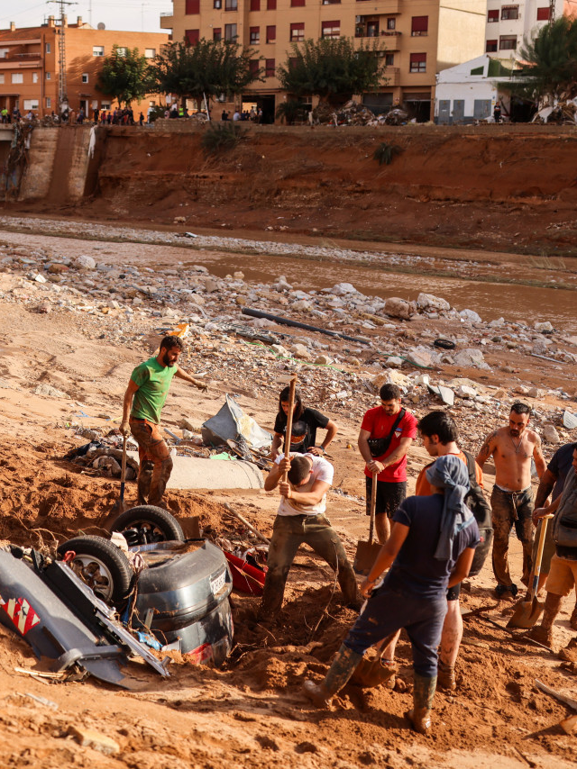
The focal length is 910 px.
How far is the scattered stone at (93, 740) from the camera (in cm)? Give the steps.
Opposite edges: (67, 729), (119, 750)
Real span ~ 23.0 cm
Span in the image = sqrt((119 - 67)**2 + (750 - 729)**2) = 56 px
Depth = focal length * real span / span in the image = 910 * 23.0 / 56 = 373.8 cm
